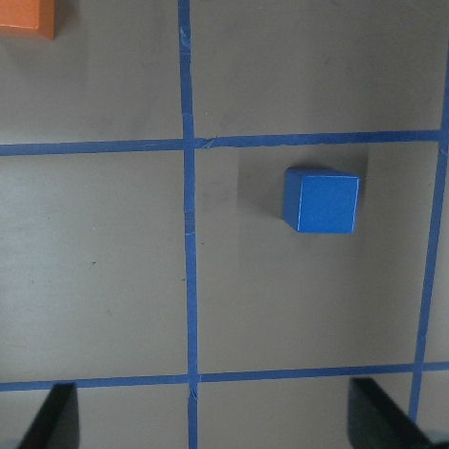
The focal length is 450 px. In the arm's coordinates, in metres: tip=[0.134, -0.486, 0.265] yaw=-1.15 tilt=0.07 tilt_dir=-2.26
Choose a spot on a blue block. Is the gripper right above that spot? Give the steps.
Blue block: pixel (321, 196)
Where the gripper would land: (181, 241)
Error right in the picture: about 0.115 m
Error up in the picture: about 0.046 m
Picture right, in the arm's axes = (cos(yaw), sin(yaw)) = (cos(-1.15), sin(-1.15)) = (0.408, -0.913)
Picture up, in the arm's axes = (-sin(yaw), cos(yaw)) = (0.913, 0.408)
Move = error right * picture right + error up * picture up = 0.115 * (0.408, -0.913) + 0.046 * (0.913, 0.408) = (0.089, -0.086) m
New position = tip + move = (0.134, -0.486) + (0.089, -0.086) = (0.223, -0.572) m
Distance to move = sqrt(0.089^2 + (-0.086)^2) = 0.124 m
Lined up (within 0.02 m)? 0.124 >= 0.02, so no
